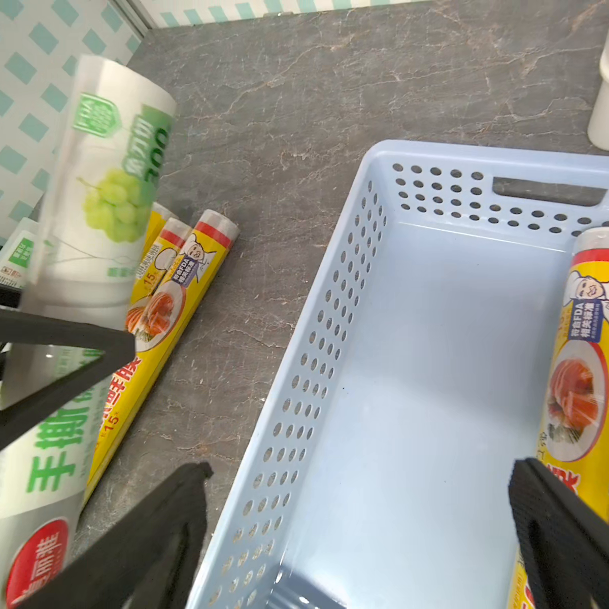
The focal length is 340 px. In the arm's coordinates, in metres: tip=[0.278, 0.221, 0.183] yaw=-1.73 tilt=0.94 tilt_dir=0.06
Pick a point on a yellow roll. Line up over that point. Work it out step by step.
Yellow roll: pixel (582, 379)
Going straight down, the gripper lands at: (424, 478)
Gap right in the image ≈ 0.103 m
Gap up in the image ≈ 0.052 m
Image right, in the arm's axes = (cos(yaw), sin(yaw)) = (cos(-1.73), sin(-1.73)) = (-0.159, -0.987)
Image up, in the arm's axes = (-sin(yaw), cos(yaw)) = (0.987, -0.159)
Move = gap right · image right + gap up · image up = 0.103 · (-0.159, -0.987) + 0.052 · (0.987, -0.159) = (0.035, -0.110) m
New position = tip + move = (0.278, 0.221) + (0.035, -0.110) = (0.313, 0.111) m
Length of the move = √(0.035² + (-0.110)²) = 0.115 m
Lined up before moving (within 0.02 m)? 0.115 ≥ 0.02, so no
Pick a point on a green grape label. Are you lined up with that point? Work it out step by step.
Green grape label: pixel (102, 184)
Going straight down, the gripper lands at: (424, 478)
Gap right in the image ≈ -0.121 m
Gap up in the image ≈ 0.117 m
Image right, in the arm's axes = (cos(yaw), sin(yaw)) = (cos(-1.73), sin(-1.73)) = (-0.159, -0.987)
Image up, in the arm's axes = (-sin(yaw), cos(yaw)) = (0.987, -0.159)
Move = gap right · image right + gap up · image up = -0.121 · (-0.159, -0.987) + 0.117 · (0.987, -0.159) = (0.135, 0.101) m
New position = tip + move = (0.278, 0.221) + (0.135, 0.101) = (0.413, 0.322) m
Length of the move = √(0.135² + 0.101²) = 0.169 m
Lined up (within 0.02 m)? 0.169 ≥ 0.02, so no
